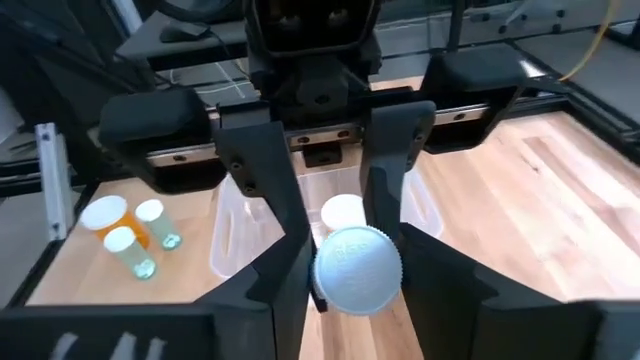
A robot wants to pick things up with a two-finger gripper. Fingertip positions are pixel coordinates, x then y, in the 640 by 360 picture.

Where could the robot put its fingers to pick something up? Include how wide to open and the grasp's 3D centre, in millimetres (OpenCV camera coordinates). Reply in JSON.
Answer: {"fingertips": [[110, 271], [153, 239]], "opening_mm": 48, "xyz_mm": [-203, 78, 333]}

